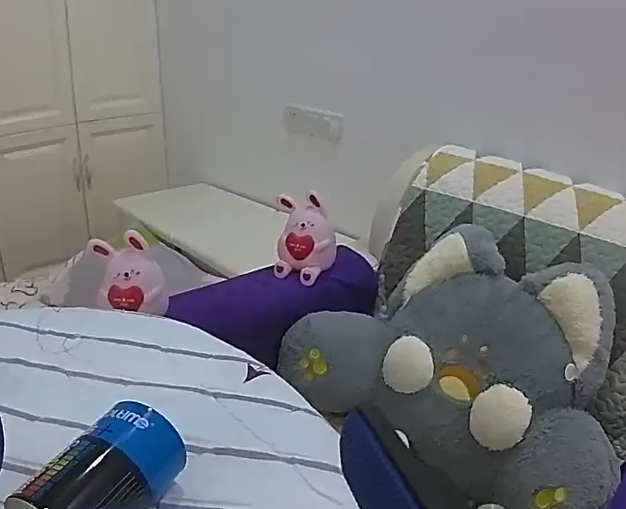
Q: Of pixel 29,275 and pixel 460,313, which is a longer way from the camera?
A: pixel 29,275
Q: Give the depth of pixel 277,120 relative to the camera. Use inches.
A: 64.1in
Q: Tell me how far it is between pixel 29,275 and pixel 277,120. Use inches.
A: 47.8in
